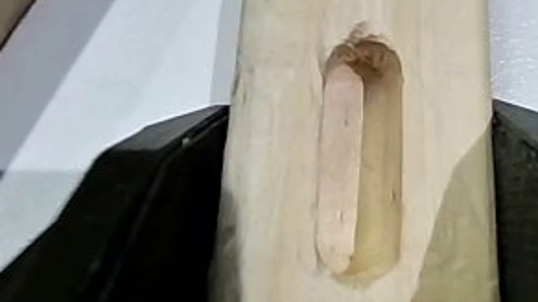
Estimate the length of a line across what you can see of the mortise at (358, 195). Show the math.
Real span ≈ 3.7 cm
Endpoints: (358, 41), (358, 280)
Span in pixels = 280 − 41 = 239 px
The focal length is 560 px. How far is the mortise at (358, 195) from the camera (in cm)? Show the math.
Distance from the camera = focal length × real span / span in pixels = 560 × 3.7 / 239 = 8.7 cm
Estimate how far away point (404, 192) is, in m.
0.079
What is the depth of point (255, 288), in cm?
7.4
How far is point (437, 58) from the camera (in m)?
0.088
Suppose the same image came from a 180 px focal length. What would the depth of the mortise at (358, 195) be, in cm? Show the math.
Distance from the camera = focal length × real span / span in pixels = 180 × 3.7 / 239 = 2.8 cm
